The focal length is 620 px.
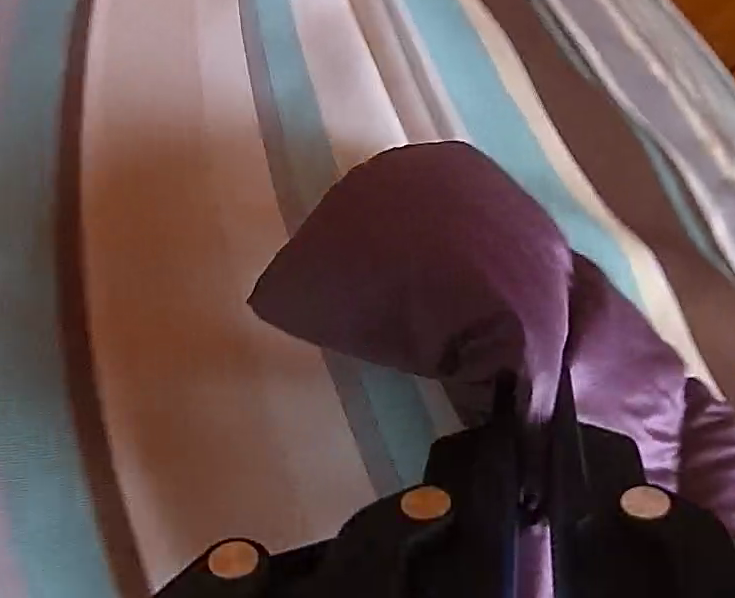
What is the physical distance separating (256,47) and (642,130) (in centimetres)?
22.5

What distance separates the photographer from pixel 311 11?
29.3cm

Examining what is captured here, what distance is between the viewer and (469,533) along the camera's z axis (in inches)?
3.02

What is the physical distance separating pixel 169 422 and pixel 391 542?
0.115 meters

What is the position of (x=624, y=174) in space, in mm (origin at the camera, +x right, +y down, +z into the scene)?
(133, -65, 296)

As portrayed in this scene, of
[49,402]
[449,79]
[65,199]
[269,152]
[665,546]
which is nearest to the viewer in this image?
[665,546]

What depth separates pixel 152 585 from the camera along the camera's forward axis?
0.473ft

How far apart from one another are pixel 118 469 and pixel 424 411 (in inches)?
3.78

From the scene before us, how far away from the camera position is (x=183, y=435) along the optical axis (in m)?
0.169

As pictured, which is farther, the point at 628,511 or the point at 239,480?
the point at 239,480

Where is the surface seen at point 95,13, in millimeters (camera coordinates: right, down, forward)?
(-135, -125, 247)

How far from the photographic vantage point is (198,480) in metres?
0.164

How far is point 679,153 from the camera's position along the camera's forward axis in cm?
32.8

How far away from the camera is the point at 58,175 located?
0.658ft

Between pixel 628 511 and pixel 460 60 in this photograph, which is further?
pixel 460 60

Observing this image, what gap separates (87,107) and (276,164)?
83 millimetres

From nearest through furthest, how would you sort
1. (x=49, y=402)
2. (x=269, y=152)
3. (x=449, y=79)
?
(x=49, y=402) → (x=269, y=152) → (x=449, y=79)

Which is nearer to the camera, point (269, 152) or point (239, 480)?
point (239, 480)

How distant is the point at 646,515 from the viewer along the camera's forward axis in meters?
0.071

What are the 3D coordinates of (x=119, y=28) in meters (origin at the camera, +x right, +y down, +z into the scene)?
(-0.120, -0.116, 0.247)

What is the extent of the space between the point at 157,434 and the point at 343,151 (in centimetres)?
13.5

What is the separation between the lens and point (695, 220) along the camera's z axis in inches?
11.57

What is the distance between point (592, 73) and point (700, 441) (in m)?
0.278
